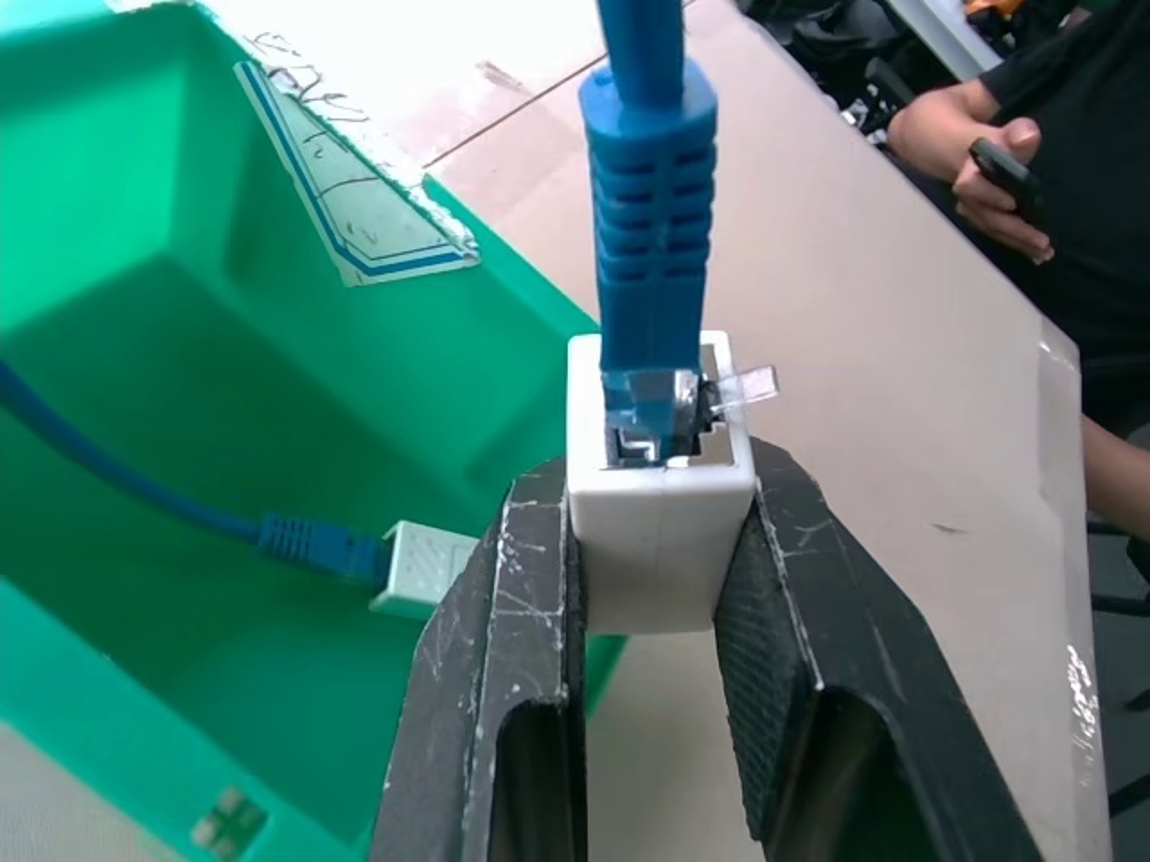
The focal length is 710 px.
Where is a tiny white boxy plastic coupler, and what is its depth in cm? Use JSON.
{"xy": [654, 512], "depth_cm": 7.2}
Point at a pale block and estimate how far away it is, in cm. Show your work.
Pixel: (403, 568)
Opposite edges: (412, 616), (433, 529)
Size in pixels = sqrt((433 - 412)^2 + (616 - 529)^2) = 89 px
Actual size: about 2.3 cm
Distance from the camera = focal length * actual size / size in pixels = 710 * 2.3 / 89 = 18.3 cm
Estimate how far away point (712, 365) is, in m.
0.075
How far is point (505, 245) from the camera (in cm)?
18.2
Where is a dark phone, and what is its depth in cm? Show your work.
Pixel: (998, 162)
Opposite edges: (977, 140), (1041, 210)
Size in pixels = sqrt((1041 - 977)^2 + (210 - 140)^2) = 95 px
Actual size: about 9.0 cm
Distance from the camera = focal length * actual size / size in pixels = 710 * 9.0 / 95 = 67.3 cm
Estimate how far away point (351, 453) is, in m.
0.213
